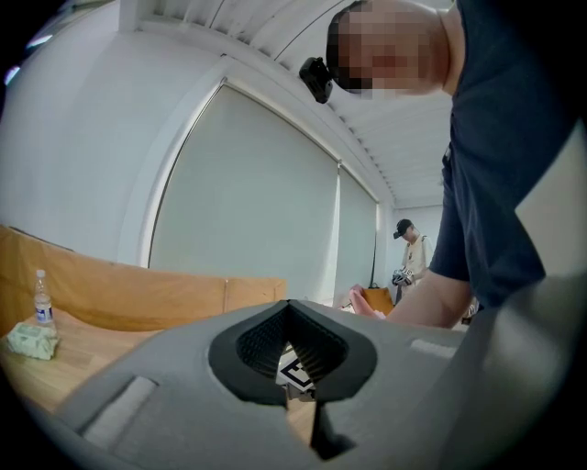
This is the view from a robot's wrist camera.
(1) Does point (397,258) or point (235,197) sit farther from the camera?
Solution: point (397,258)
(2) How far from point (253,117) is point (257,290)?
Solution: 146.7 cm
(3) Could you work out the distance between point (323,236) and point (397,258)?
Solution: 272.3 cm
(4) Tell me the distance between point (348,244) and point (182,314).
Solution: 205.4 cm
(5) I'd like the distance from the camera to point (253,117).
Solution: 105.0 cm
